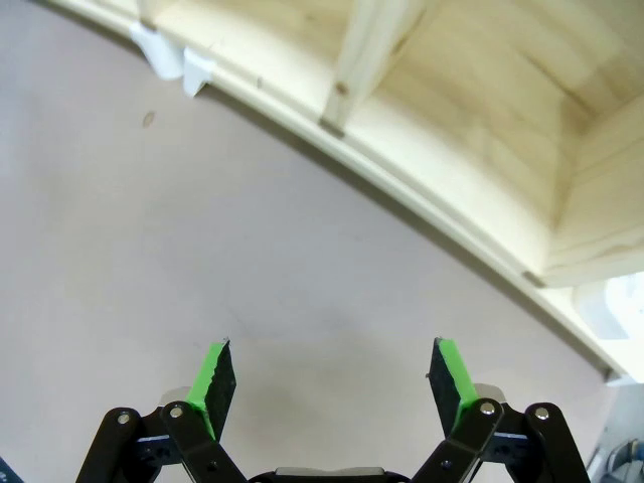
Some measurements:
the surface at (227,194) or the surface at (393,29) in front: surface at (393,29)
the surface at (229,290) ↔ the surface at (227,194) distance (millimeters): 77
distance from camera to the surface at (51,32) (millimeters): 295
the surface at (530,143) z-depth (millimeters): 261
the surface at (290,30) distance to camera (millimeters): 246
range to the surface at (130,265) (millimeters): 265
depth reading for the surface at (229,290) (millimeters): 274
